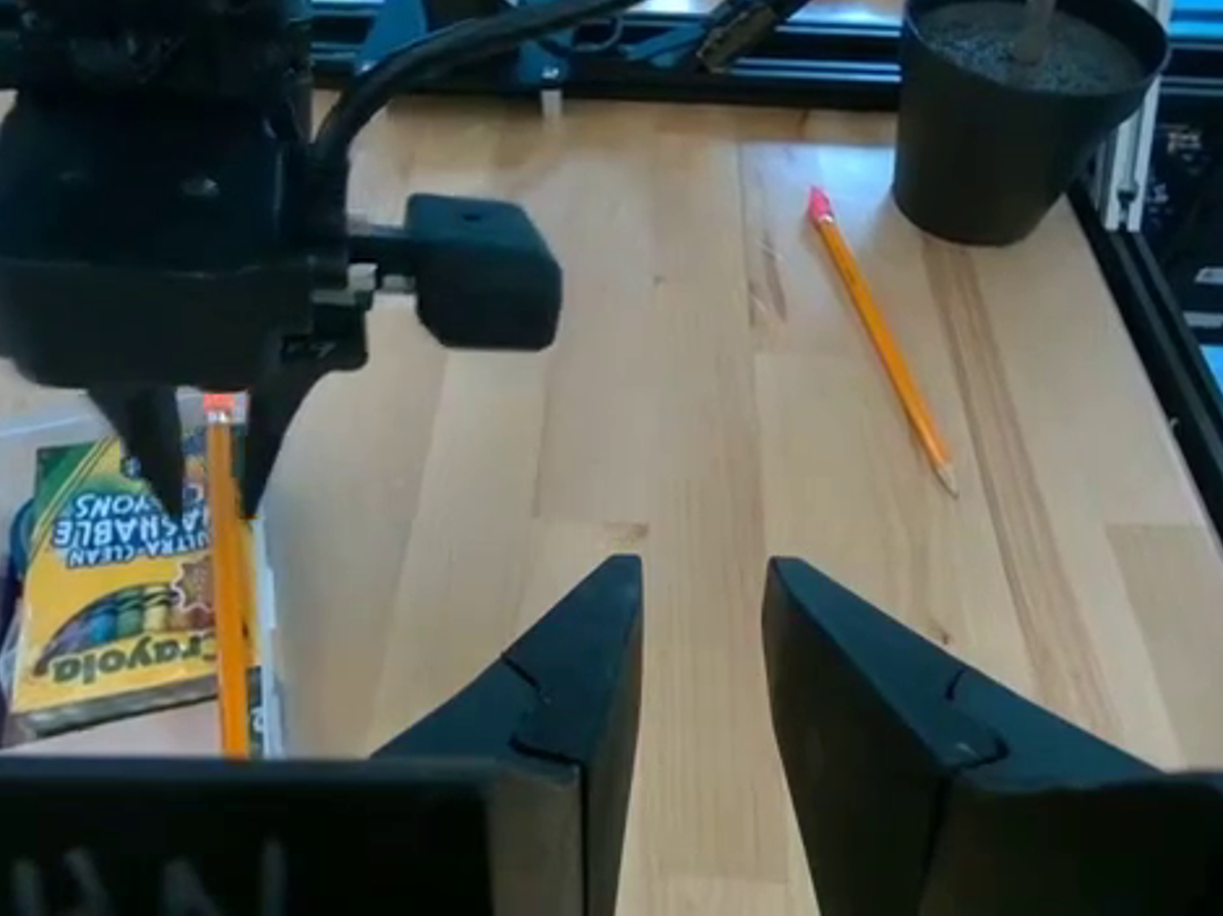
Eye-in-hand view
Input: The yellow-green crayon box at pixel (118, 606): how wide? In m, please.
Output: roughly 0.057 m
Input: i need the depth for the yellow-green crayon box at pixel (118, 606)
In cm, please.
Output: The depth is 26.8 cm.
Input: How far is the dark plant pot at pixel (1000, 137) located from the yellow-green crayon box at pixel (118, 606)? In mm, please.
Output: 404 mm or so.
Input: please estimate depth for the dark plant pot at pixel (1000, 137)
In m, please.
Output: 0.385 m.
